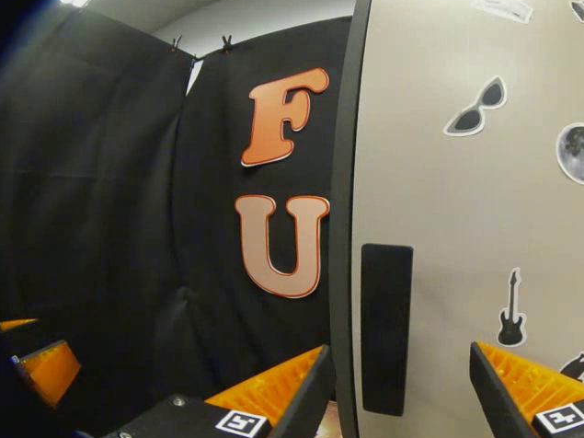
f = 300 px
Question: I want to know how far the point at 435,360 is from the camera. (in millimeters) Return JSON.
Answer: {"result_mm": 165}

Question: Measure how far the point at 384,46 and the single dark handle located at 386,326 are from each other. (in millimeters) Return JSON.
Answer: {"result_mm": 233}

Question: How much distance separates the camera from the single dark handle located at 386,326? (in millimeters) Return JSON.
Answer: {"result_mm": 179}

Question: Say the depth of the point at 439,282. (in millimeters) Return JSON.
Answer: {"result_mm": 165}

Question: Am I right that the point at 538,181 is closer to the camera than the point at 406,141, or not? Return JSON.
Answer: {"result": true}

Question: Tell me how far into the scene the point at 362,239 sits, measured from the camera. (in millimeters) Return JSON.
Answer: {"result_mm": 191}

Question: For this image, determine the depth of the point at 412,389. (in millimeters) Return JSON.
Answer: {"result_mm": 172}

